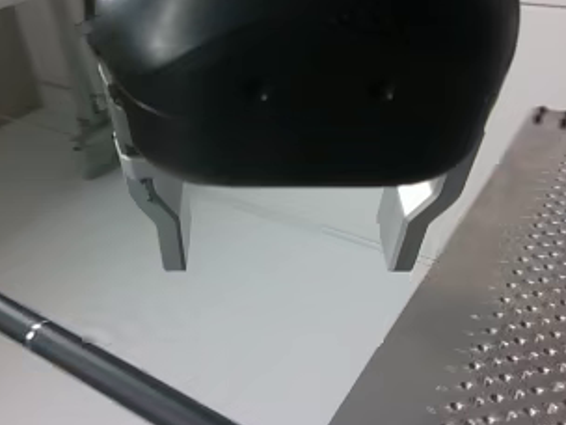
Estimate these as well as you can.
the spot at pixel <13, 273> depth (from camera): 1.65 m
d(the spot at pixel <444, 302>, the spot at pixel <30, 185>): 1.96 m
direct distance the spot at pixel <80, 4>–the spot at pixel <36, 209>: 0.72 m
closer to viewer the spot at pixel <444, 302> vs the spot at pixel <30, 185>: the spot at pixel <444, 302>
the spot at pixel <99, 181> depth (from camera): 2.09 m
